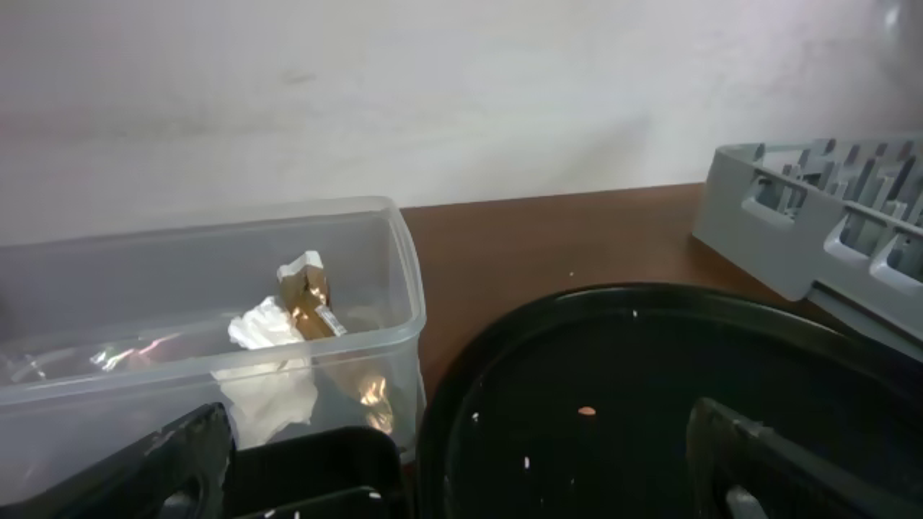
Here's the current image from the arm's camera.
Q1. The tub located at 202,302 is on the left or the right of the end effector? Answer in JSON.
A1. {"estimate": "left"}

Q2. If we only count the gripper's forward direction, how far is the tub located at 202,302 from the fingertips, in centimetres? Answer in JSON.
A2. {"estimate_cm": 26.3}

